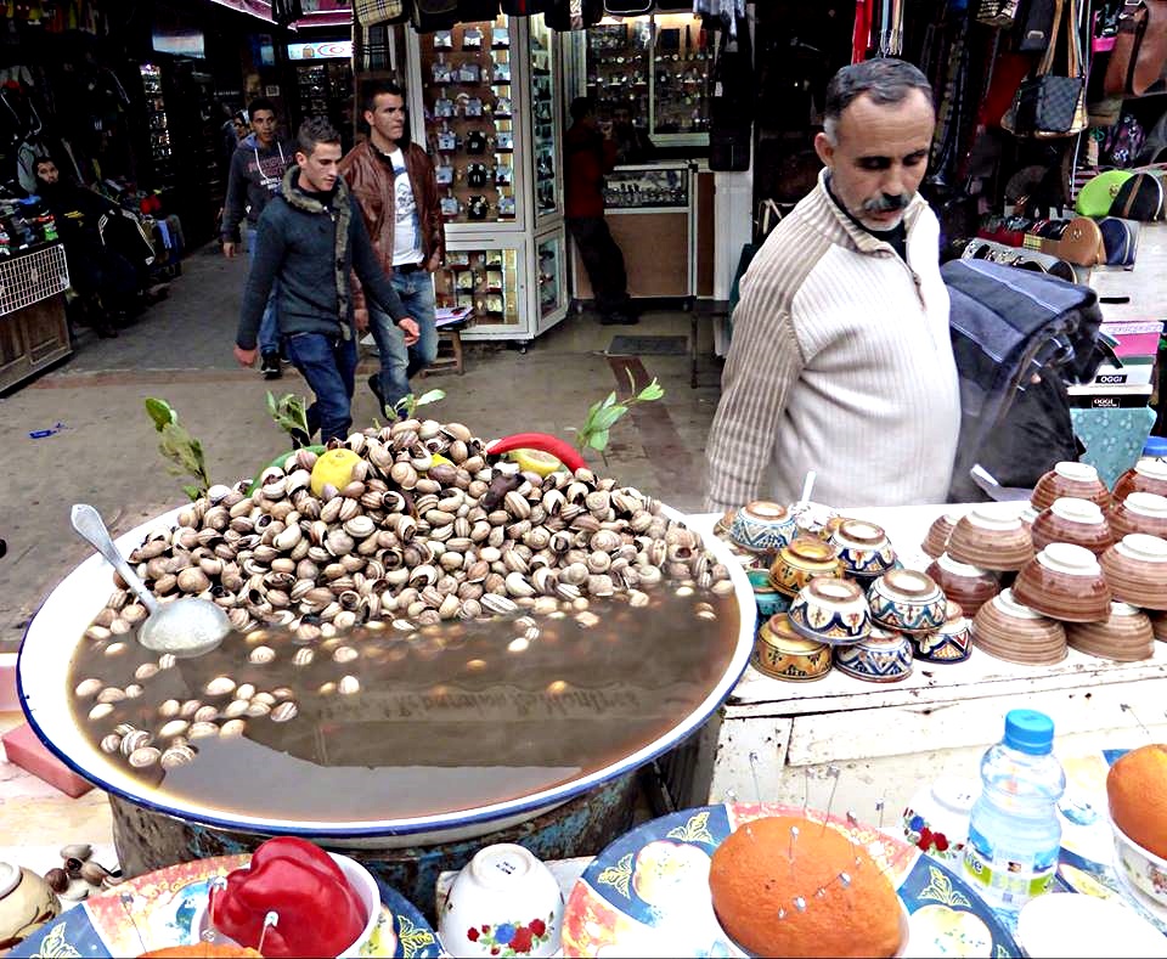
Next: the red bell pepper at pixel (292,900) or the metal ladle at pixel (163,618), which is closer to the camera?
A. the metal ladle B. the red bell pepper
B.
Pixel (1055,571) is it farther from camera than the white ceramic bowl with floral design at pixel (502,907)?
A. No B. Yes
B.
What's the z-distance of the plastic water bottle at pixel (1015,814) from the camera?
A. 2.01 m B. 1.13 m
B.
Need depth of pixel (361,676) from the camera.
A. 2.72 m B. 1.33 m
B.
Estimate the camera's range to pixel (1121,722).
A. 0.86 m B. 1.42 m
B.
What's the camera depth reading for pixel (846,344)?
A. 1.15 m B. 1.71 m C. 0.78 m
B.
